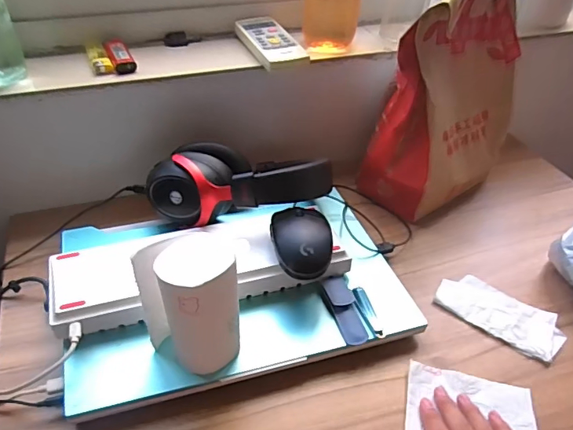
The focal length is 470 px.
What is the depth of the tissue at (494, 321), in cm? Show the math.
Endpoints: (438, 286), (564, 344)
Physical size: about 15.3 cm
Size in pixels = sqrt((564 - 438)^2 + (344 - 286)^2) = 139 px
Depth = focal length * physical size / size in pixels = 470 * 15.3 / 139 = 51.7 cm
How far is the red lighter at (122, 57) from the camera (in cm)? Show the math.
Endpoints: (112, 39), (129, 74)
Physical size: about 4.8 cm
Size in pixels = sqrt((129 - 112)^2 + (74 - 39)^2) = 39 px
Depth = focal length * physical size / size in pixels = 470 * 4.8 / 39 = 57.8 cm
